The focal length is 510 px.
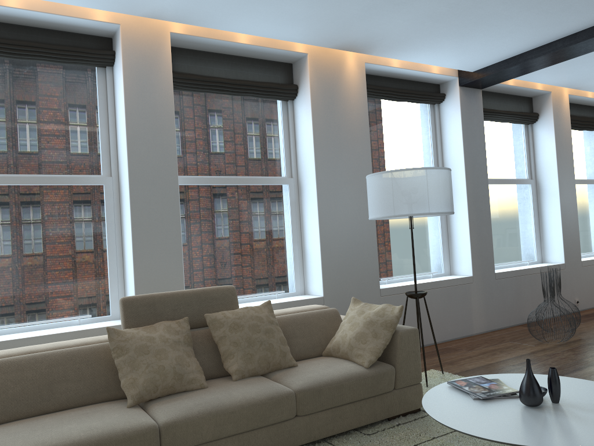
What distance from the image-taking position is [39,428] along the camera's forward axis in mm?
2529

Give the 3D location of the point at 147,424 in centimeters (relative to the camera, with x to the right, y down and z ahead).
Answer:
(-75, 100, 256)

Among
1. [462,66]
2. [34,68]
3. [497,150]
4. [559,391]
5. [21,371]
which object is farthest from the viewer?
[497,150]

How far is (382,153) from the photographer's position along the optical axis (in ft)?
19.2

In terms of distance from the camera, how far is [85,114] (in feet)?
13.8

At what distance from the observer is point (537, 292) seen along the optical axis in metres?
6.56

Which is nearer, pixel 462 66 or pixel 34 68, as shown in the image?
pixel 34 68

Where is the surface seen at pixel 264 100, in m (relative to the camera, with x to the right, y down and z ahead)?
(-0.32, -1.21, 5.08)

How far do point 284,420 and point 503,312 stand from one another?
4.15 meters

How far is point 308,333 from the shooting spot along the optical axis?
12.2 ft

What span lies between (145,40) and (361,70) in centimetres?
219

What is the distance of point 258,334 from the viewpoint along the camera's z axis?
3341 millimetres

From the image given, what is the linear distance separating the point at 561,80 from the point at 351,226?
3.57m

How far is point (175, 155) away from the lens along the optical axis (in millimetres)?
4197

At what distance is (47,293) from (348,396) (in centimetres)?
243

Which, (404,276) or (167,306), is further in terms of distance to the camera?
(404,276)

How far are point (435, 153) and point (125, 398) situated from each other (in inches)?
182

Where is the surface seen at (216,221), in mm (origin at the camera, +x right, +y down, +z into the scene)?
(-735, -13, 4709)

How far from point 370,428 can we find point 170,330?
1394mm

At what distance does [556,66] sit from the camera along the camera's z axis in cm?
584

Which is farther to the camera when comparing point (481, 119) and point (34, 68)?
point (481, 119)

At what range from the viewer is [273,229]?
501 cm

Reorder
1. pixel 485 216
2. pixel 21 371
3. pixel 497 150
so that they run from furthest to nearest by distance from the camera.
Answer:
pixel 497 150
pixel 485 216
pixel 21 371
